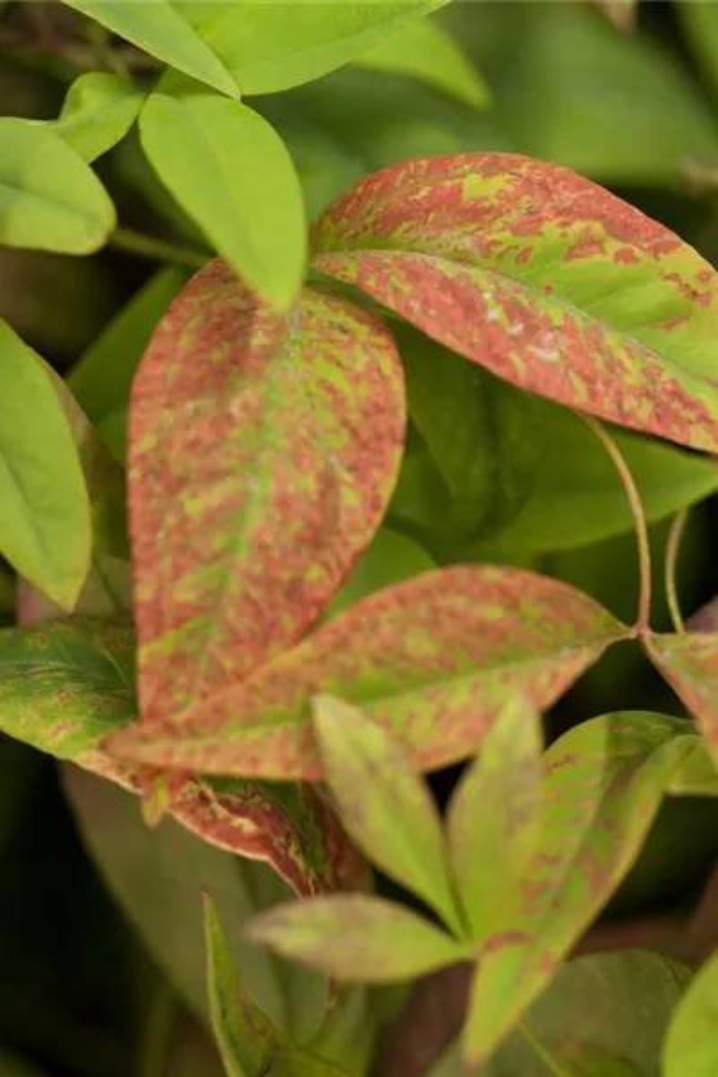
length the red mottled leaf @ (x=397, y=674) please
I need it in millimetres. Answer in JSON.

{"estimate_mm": 47}

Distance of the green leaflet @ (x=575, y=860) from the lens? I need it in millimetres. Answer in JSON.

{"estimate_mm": 198}

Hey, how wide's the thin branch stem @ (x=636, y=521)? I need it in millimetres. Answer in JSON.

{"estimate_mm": 1}

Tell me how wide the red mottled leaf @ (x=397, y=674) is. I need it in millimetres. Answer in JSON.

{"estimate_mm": 17}

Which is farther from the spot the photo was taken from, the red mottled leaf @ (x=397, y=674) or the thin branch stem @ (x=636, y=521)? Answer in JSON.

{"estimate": "thin branch stem"}

